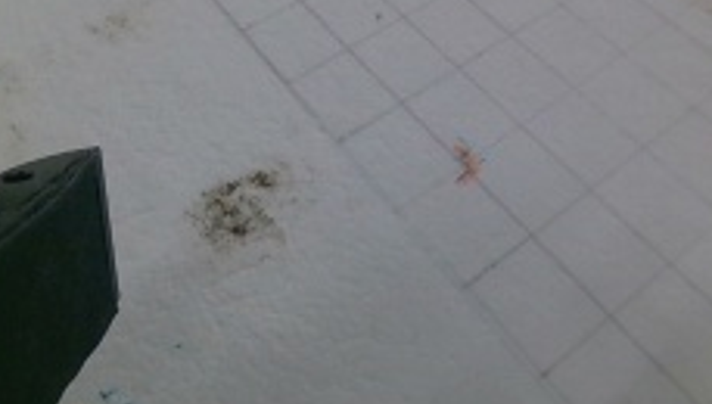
Q: Range to pixel (318,4)?
A: 19.2 cm B: 31.4 cm
A: A
Q: Tell me how far into the scene pixel (209,402) sits, measured from the camera.
A: 7.5 cm B: 13.9 cm
A: B
Q: the depth at pixel (138,327)?
A: 14.7 cm B: 29.8 cm
A: A
Q: Which one's nearer, pixel (104,368) or pixel (601,138)?
A: pixel (104,368) B: pixel (601,138)
A: A
Q: camera to pixel (601,206) distance pls
A: 6.7 cm B: 10.3 cm C: 15.8 cm
A: C
Q: How far is pixel (222,293) from me, looking through this camera?
A: 15.0 cm B: 3.5 cm C: 31.0 cm D: 7.3 cm
A: A
Q: what's the real distance pixel (318,4) to pixel (138,327)
A: 5.4 cm B: 10.2 cm
A: B
